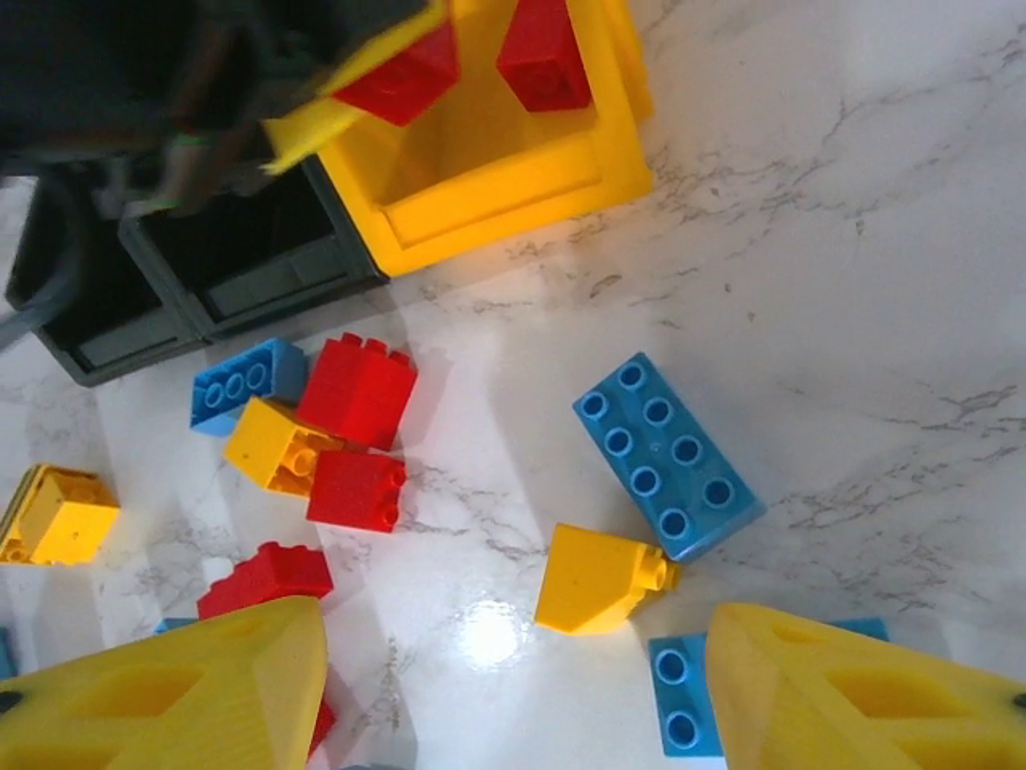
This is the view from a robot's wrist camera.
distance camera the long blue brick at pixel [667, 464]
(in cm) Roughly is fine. 20cm
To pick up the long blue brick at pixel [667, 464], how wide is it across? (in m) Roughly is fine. 0.03m
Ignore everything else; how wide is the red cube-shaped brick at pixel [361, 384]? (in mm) 42mm
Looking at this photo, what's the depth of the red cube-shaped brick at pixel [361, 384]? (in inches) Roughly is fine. 10in
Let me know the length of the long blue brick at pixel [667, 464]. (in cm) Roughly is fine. 6cm
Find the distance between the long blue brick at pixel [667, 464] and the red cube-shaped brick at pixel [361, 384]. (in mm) 130mm
